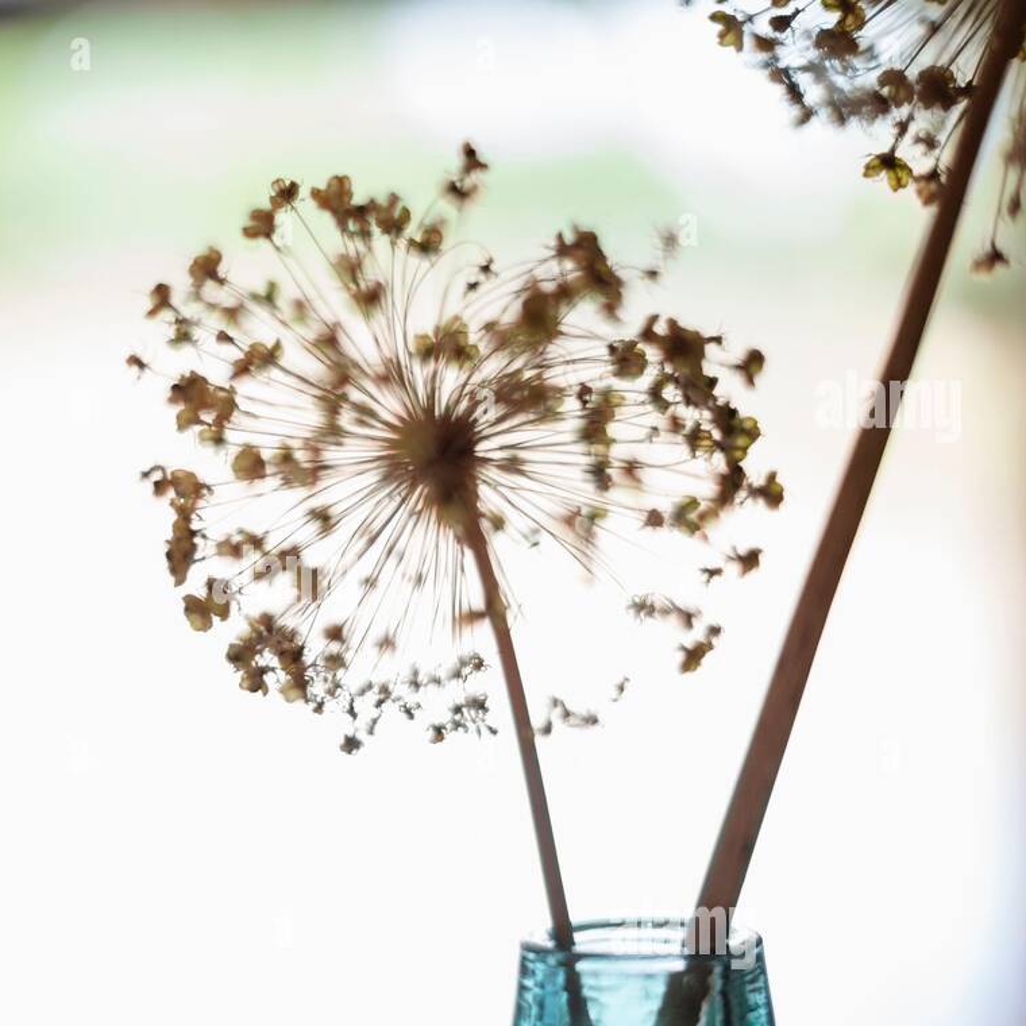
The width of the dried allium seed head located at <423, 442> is 0.118 m.
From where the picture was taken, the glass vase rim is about 0.352 m away.
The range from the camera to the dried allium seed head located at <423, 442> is 0.361 m.
